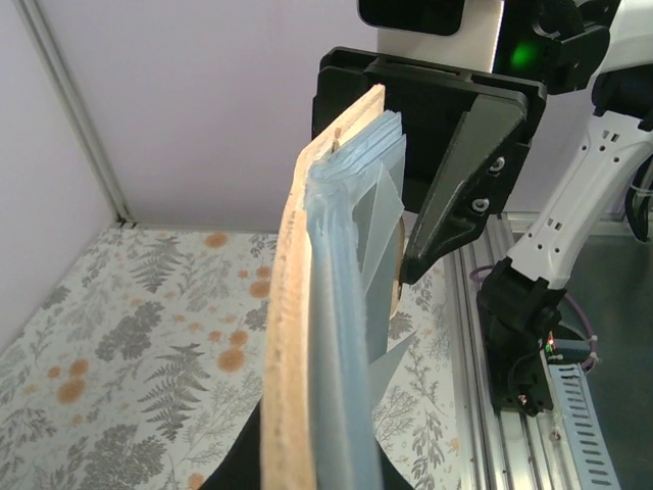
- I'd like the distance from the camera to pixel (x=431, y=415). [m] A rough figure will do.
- Approximately 0.57 m.
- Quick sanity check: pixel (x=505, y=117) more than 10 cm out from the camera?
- Yes.
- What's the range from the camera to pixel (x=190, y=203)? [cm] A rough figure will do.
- Approximately 94 cm.
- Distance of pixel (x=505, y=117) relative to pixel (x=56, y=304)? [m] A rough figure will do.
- Approximately 0.82 m.
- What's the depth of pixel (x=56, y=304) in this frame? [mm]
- Approximately 758 mm.
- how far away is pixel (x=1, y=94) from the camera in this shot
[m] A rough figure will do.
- Approximately 0.66 m.
